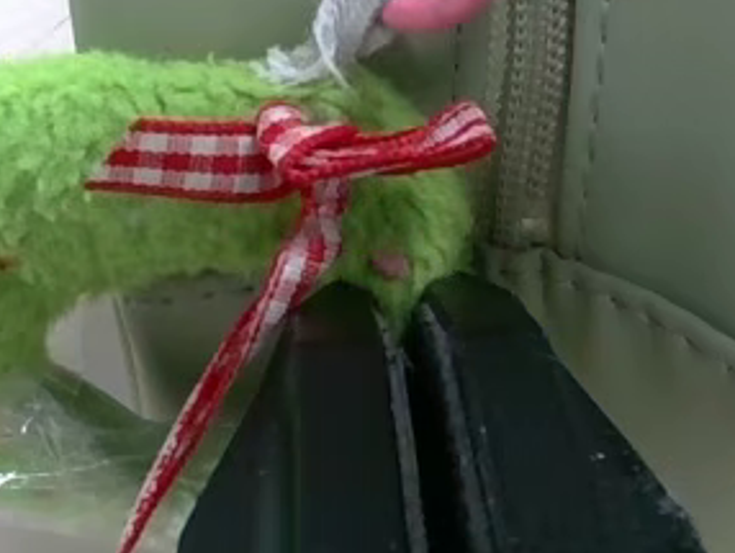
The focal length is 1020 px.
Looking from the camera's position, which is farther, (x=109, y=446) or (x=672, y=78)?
(x=109, y=446)

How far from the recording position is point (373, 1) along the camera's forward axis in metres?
0.09

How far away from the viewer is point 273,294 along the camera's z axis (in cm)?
9.0

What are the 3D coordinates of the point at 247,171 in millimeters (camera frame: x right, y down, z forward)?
(-11, -9, 90)

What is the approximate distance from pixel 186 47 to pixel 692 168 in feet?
0.16

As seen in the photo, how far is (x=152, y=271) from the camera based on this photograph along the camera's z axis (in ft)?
0.32

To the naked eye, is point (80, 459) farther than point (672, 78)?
Yes

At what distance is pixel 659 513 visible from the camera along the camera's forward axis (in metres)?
0.07

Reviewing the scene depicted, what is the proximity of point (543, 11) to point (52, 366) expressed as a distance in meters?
0.06

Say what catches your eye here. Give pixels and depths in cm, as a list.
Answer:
- green plush keychain (34, 266): 9.4 cm

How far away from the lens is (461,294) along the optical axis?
89 millimetres

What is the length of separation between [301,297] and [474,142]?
20mm

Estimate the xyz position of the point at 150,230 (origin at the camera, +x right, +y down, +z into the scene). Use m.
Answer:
(-0.020, -0.004, 0.093)

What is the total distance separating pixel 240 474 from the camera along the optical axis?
6.8 cm

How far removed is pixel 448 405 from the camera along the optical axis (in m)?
0.08

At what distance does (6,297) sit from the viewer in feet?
0.32
